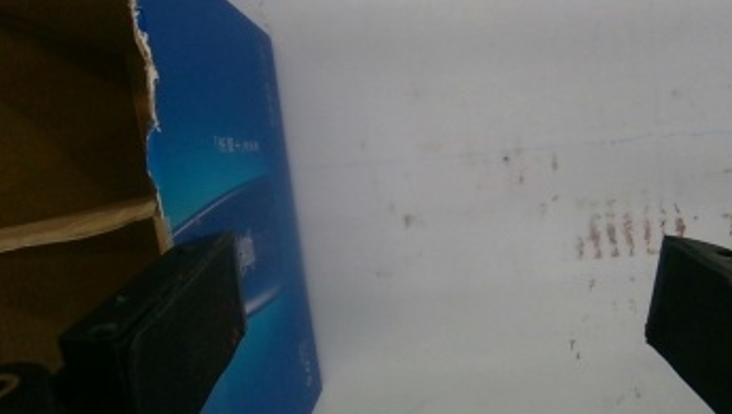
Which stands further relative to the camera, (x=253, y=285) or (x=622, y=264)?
(x=622, y=264)

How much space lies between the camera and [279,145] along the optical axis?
29.4cm

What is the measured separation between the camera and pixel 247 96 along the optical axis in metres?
0.25

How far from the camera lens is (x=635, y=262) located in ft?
0.97

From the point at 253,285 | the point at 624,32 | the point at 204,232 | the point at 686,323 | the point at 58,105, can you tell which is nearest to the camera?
the point at 686,323

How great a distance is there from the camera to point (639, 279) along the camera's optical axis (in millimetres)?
297

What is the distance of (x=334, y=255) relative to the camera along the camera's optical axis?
0.32 meters

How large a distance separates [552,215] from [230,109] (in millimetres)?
209

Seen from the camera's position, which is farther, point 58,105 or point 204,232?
point 58,105

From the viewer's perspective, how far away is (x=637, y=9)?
0.28 meters

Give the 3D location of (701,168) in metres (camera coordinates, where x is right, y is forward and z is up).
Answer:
(0.217, 0.283, 0.025)

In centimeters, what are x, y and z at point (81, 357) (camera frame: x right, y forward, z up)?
(-3.7, 6.1, -2.0)

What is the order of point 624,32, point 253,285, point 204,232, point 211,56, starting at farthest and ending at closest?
point 624,32, point 253,285, point 211,56, point 204,232

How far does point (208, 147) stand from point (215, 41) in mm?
53

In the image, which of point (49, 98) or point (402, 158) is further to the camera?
point (402, 158)

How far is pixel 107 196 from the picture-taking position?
10.77 inches

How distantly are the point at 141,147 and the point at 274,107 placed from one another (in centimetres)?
9.3

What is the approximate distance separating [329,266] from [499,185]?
0.13 meters

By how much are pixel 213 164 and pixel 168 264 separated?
11.9cm

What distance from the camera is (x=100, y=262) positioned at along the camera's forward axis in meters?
0.26

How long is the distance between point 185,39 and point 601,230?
0.868 feet

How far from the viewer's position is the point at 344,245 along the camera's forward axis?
0.32 meters

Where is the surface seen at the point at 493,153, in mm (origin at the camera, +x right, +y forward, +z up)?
(84, 298, 35)
